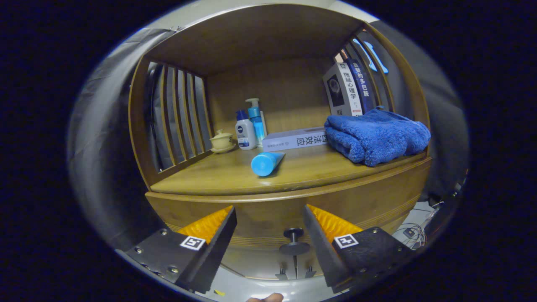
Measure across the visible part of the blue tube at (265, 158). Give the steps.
Actual size ≈ 2.8 cm
Endpoints: (259, 153), (275, 167)
Size in the image = √((275 − 259)² + (167 − 153)²) = 21 px
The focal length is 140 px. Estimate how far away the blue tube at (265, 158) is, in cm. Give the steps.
Depth = focal length × actual size / size in the image = 140 × 2.8 / 21 = 18.7 cm
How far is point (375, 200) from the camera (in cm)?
13.1
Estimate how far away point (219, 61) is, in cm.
32.3
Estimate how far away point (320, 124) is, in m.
0.45
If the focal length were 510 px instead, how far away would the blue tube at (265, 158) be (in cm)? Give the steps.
Depth = focal length × actual size / size in the image = 510 × 2.8 / 21 = 68.0 cm
